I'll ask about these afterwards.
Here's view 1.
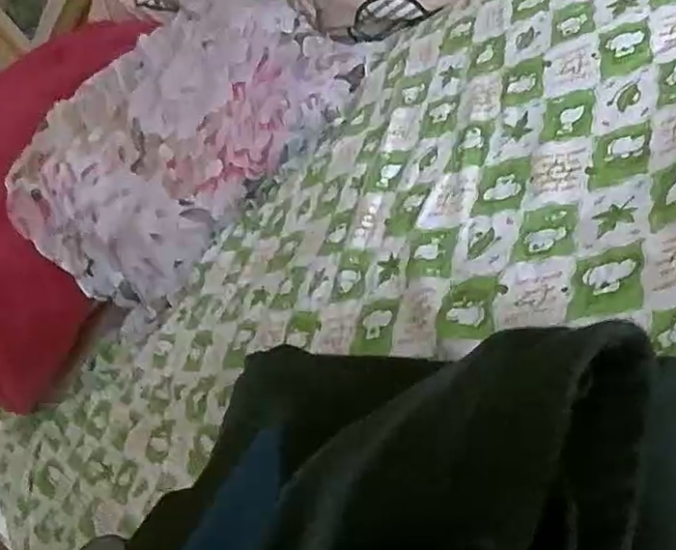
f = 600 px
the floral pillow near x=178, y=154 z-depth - 64.0 centimetres
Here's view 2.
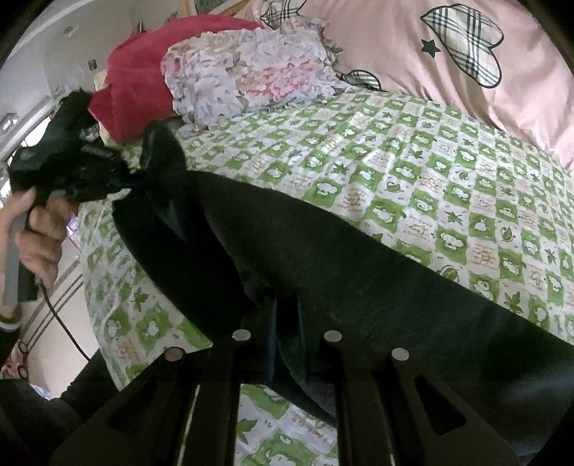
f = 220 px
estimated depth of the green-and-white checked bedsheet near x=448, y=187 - 22.7 centimetres
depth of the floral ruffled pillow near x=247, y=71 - 40.1 centimetres
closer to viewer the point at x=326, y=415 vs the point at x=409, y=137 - the point at x=326, y=415
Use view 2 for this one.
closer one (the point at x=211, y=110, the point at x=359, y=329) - the point at x=359, y=329
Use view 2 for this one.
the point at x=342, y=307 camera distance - 14.1 centimetres
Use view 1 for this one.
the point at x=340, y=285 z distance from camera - 42.7 centimetres
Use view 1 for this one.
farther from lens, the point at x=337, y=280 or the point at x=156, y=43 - the point at x=156, y=43
